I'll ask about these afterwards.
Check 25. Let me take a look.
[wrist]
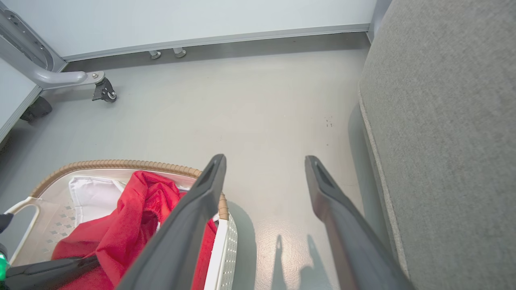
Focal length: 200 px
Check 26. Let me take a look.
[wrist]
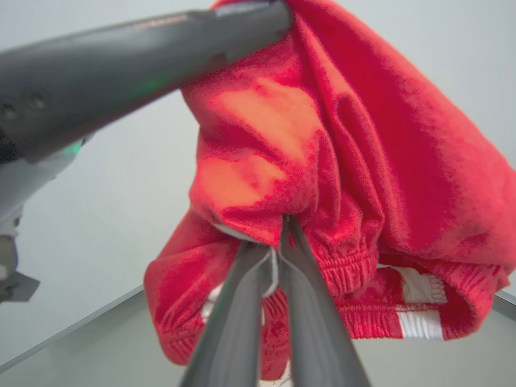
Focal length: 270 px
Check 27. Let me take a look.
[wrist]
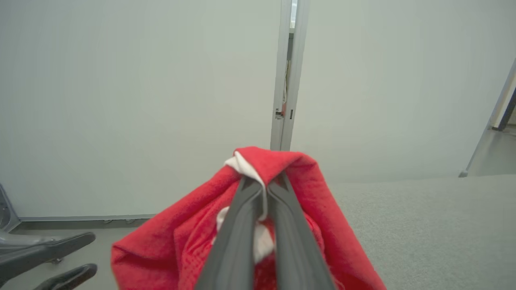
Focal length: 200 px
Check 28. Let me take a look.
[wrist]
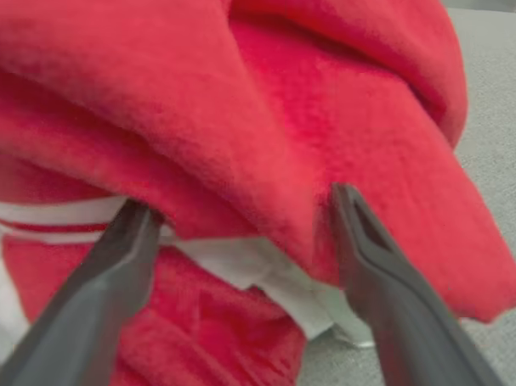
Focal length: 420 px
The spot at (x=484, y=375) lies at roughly 66 mm from the camera.
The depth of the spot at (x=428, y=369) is 67 mm.
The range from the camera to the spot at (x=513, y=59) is 461 mm.
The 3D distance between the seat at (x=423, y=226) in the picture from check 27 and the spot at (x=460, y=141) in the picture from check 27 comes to 774 mm.
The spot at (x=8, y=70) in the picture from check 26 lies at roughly 62 mm from the camera.
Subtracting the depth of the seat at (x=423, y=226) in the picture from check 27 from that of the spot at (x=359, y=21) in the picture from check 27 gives 239 mm.
